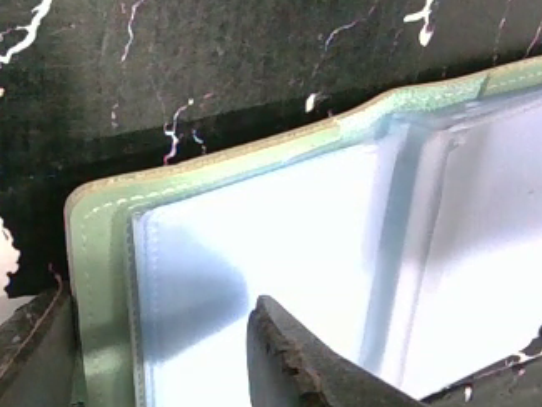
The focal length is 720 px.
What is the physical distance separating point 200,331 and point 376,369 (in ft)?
0.215

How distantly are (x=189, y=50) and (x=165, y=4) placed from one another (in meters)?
0.010

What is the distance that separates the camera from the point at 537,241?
0.693ft

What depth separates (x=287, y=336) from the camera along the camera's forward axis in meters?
0.115

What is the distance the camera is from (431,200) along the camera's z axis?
0.574 ft

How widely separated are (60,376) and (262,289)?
5.1 cm

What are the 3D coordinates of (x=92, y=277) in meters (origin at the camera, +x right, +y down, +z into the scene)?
(-0.034, 0.014, 0.133)

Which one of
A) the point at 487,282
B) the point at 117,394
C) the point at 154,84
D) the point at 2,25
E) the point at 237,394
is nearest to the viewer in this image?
the point at 2,25

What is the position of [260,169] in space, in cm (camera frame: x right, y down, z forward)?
(-0.3, -0.7, 14.5)

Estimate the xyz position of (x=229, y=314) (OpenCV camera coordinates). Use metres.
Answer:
(-0.010, 0.024, 0.158)

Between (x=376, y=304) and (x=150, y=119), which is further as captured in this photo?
(x=376, y=304)

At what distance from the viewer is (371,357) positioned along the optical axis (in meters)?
0.199

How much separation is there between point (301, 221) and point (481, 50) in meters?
0.058

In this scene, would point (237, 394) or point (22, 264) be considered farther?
point (237, 394)

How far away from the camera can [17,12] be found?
0.110 meters

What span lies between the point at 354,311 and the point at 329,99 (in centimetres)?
5.7

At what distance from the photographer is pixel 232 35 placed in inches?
5.30

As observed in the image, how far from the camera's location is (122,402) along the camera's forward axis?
15.4 cm

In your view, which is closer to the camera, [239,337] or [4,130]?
[4,130]

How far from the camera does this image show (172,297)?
14.6cm

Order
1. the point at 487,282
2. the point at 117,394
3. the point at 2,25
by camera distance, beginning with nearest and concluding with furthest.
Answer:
1. the point at 2,25
2. the point at 117,394
3. the point at 487,282

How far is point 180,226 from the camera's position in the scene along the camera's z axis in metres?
0.138
